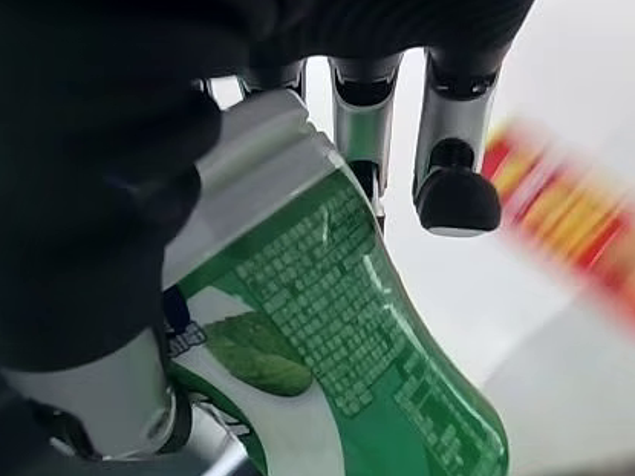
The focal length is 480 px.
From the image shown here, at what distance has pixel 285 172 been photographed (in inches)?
3.77

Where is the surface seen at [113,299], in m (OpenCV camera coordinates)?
(-0.027, 0.008, 0.065)

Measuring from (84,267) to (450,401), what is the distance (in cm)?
8.7

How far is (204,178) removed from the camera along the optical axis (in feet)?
0.300

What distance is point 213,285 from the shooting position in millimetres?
96

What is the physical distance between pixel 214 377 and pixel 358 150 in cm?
7.3

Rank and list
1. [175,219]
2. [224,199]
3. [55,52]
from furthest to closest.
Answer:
[224,199], [175,219], [55,52]

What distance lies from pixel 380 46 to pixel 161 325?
5.7 centimetres

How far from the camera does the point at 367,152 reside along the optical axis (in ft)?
0.449

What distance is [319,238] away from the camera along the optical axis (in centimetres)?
9.9

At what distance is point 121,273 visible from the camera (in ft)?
0.207

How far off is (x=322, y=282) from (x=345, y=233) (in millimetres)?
11

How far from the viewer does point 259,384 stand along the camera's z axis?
0.102 m

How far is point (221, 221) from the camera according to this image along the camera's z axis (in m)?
0.094

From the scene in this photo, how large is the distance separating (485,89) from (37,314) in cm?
9.7

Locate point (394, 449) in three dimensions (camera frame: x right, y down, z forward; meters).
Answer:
(0.018, 0.048, 0.109)

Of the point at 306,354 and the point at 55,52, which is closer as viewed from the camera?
the point at 55,52

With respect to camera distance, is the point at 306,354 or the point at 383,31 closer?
the point at 383,31

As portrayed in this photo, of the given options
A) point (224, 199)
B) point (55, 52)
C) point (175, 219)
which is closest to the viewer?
point (55, 52)

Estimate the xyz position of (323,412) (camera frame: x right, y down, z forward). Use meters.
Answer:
(0.001, 0.038, 0.104)

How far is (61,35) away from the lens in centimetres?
4.5

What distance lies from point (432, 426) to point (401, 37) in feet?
0.271

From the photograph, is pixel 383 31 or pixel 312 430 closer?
pixel 383 31
